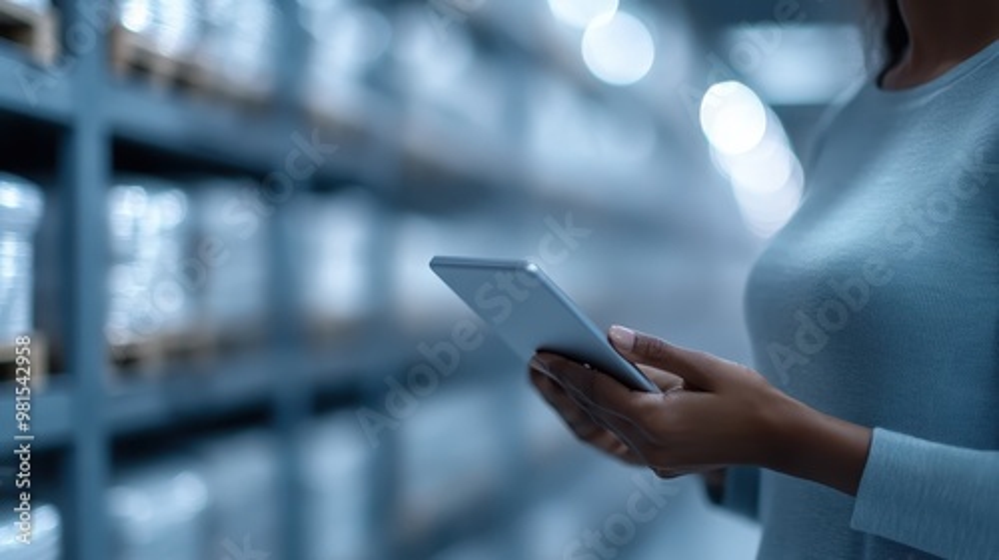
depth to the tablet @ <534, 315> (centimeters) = 82.9
